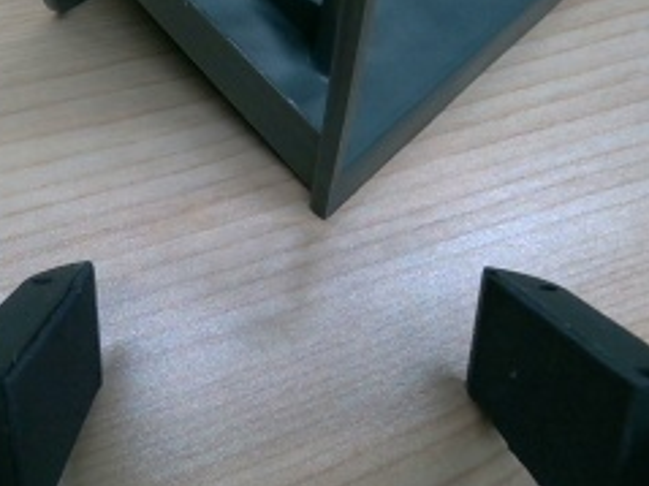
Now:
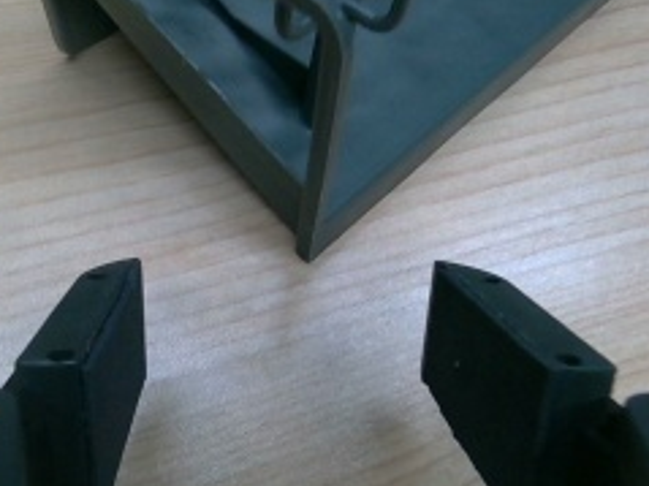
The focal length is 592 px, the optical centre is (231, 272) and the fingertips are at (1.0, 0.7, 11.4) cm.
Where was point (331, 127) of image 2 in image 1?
[352, 69]
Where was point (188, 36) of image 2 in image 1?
out of view
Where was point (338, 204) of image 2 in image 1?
[356, 155]
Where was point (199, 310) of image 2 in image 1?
[210, 273]
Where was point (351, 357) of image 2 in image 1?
[376, 316]
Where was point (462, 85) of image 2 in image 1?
[482, 27]
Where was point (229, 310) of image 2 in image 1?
[242, 272]
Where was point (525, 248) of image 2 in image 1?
[554, 197]
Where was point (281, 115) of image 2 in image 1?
[292, 61]
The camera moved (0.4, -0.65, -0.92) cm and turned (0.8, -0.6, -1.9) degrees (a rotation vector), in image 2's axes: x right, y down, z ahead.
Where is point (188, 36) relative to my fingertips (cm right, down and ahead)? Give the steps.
Match in image 1: out of view, so can't triangulate
Depth ≈ 12.5 cm
Right of the camera = (x - centre x) * depth / focal length = (188 - 231) * 12.5 / 592 = -0.9 cm
Down from the camera = (y - centre y) * depth / focal length = (36 - 272) * 12.5 / 592 = -5.0 cm
From the fingertips = (right, down, depth) - fingertips = (-0.9, -5.0, 12.5) - (1.0, 0.7, 11.4) = (-1.9, -5.7, 1.1) cm
If I closed now, would that point be between the fingertips? no
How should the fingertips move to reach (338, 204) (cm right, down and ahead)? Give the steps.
Match in image 1: (356, 155)
Lens distortion: small
Without the rotation = (356, 155) rotated by (-0.8, 0.6, 1.9) degrees = (366, 168)
Disparity in y = 168 - 204 = -36 px
Pixels from centre = 168 - 272 = -104 px
Depth = (focal length * move down - pixels from centre * move ahead) / disparity = (592 * (-0.65) - (-104) * (-0.92)) / (-36) = (-384.8 - 95.68) / (-36) = -480.48 / (-36) = 13.3 cm
Right of the camera = (x - centre x) * depth / focal length = (338 - 231) * 13.3 / 592 = 2.4 cm
Down from the camera = (y - centre y) * depth / focal length = (204 - 272) * 13.3 / 592 = -1.5 cm
From the fingertips = (right, down, depth) - fingertips = (2.4, -1.5, 13.3) - (1.0, 0.7, 11.4) = (1.4, -2.2, 1.9) cm
If I closed now, would that point be between the fingertips? no
